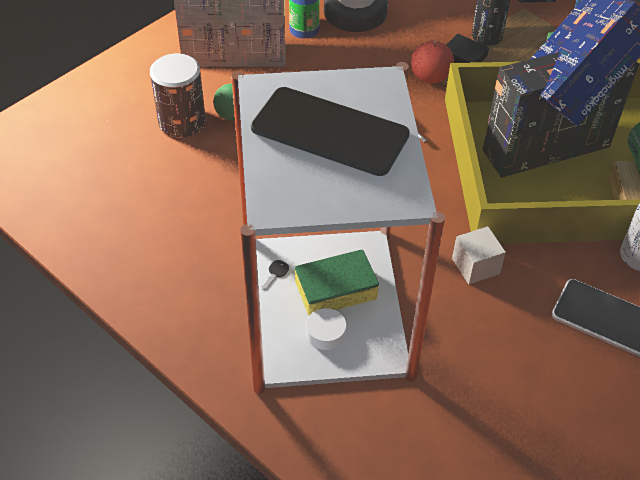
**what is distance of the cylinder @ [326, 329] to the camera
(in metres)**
1.18m

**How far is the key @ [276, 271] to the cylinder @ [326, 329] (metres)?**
0.13m

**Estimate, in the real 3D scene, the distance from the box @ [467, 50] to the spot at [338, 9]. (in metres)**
0.23m

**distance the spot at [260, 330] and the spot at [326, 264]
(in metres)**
0.20m

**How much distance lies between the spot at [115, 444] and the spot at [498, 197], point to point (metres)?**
1.13m

